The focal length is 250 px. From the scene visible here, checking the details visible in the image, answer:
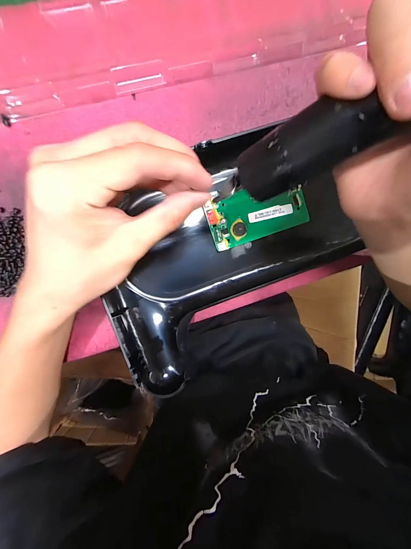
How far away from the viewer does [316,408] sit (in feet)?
1.100

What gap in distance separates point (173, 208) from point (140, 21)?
231 millimetres

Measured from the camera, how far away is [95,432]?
85.5 cm

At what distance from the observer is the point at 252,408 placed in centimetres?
37.6

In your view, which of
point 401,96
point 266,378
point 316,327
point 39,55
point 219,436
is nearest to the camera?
point 401,96

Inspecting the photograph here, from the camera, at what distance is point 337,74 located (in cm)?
10.7

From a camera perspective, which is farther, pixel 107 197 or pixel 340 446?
pixel 340 446

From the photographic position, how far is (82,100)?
0.797 feet

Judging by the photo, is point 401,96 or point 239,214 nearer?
point 401,96

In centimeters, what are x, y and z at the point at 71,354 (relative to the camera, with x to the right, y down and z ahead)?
(-13.5, 8.1, 25.6)

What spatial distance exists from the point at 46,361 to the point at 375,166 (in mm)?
254

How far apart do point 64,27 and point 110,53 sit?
0.155ft

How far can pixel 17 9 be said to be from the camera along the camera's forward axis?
23.4 cm

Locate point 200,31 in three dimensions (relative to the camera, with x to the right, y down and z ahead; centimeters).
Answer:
(-0.5, -24.4, 25.4)

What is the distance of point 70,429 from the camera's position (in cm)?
85.7

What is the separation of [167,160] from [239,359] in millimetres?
370

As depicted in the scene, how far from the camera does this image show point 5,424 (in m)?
0.215

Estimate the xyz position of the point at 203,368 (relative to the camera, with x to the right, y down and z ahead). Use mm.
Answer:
(-3, 155, 420)

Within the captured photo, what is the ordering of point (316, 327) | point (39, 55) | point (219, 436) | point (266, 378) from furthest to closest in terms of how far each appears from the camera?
point (316, 327), point (266, 378), point (219, 436), point (39, 55)

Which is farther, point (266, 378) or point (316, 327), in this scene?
point (316, 327)

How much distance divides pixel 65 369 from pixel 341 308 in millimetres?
873

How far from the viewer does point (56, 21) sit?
237mm
